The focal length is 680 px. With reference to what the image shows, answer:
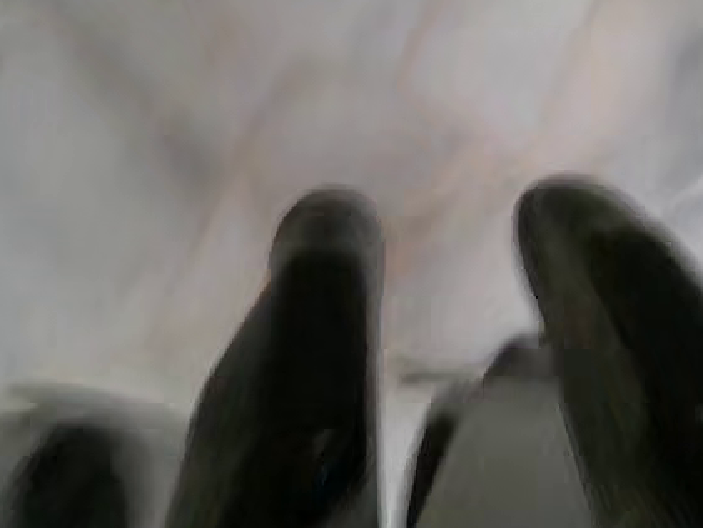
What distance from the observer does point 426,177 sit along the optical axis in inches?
27.17

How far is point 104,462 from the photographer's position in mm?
349

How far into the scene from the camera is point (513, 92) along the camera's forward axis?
0.669 meters

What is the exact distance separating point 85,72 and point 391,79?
406 mm

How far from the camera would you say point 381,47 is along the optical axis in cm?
70.3

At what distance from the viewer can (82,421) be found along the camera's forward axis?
36.8 cm

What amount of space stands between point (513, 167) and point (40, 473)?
0.507 metres

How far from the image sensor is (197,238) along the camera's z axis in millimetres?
803

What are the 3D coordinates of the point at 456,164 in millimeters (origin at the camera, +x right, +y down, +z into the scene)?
(108, -102, 684)

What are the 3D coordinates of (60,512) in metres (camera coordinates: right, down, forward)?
(-0.139, 0.118, 0.338)

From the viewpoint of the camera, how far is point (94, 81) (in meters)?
0.843

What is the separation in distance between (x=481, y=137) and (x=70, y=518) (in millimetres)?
499

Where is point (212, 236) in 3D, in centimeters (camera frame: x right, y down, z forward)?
(-16.2, -3.3, 79.5)

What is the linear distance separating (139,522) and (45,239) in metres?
0.606

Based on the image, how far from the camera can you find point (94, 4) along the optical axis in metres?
0.839

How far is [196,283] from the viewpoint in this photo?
793mm
